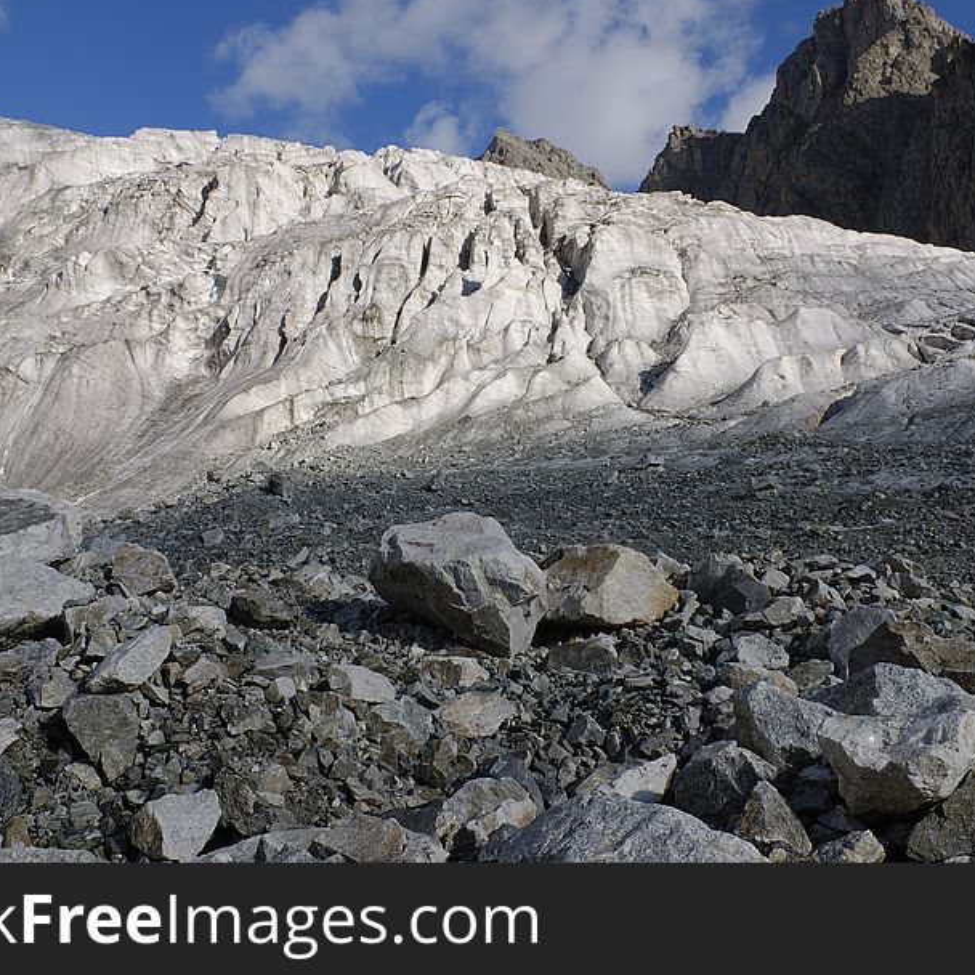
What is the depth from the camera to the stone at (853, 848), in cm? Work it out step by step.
Edges: (813, 853), (885, 852)
Actual span across the view ≈ 35.3 cm
Span in the image = √((885 − 813)² + (853 − 852)²) = 72 px
Focal length ≈ 920 px
Depth = focal length × actual span ÷ span in the image = 920 × 35.3 ÷ 72 = 451.1 cm
